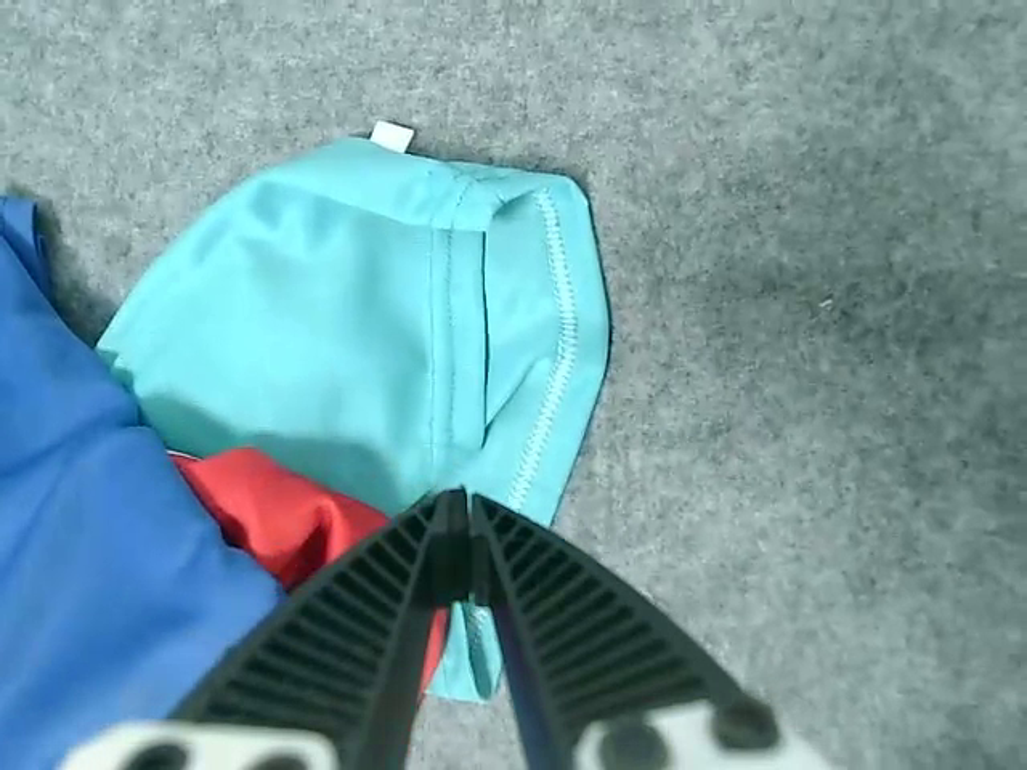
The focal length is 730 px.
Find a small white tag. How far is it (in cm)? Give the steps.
Location: (392, 133)
Edges: (372, 129), (410, 142)
Span in pixels = sqrt((410 - 372)**2 + (142 - 129)**2) = 40 px
Actual span ~ 1.2 cm
Depth = focal length * actual span / span in pixels = 730 * 1.2 / 40 = 21.9 cm
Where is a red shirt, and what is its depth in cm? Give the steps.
Location: (283, 512)
Edges: (247, 553), (288, 471)
Span in pixels = sqrt((288 - 247)**2 + (553 - 471)**2) = 92 px
Actual span ~ 2.3 cm
Depth = focal length * actual span / span in pixels = 730 * 2.3 / 92 = 18.2 cm
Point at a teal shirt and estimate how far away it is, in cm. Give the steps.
Location: (369, 321)
Edges: (139, 283), (604, 369)
Span in pixels = sqrt((604 - 139)**2 + (369 - 283)**2) = 473 px
Actual span ~ 14.4 cm
Depth = focal length * actual span / span in pixels = 730 * 14.4 / 473 = 22.2 cm
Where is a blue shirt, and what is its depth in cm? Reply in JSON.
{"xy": [82, 560], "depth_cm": 19.3}
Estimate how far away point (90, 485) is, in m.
0.198
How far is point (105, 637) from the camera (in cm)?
18.6
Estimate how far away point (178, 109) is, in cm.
23.4
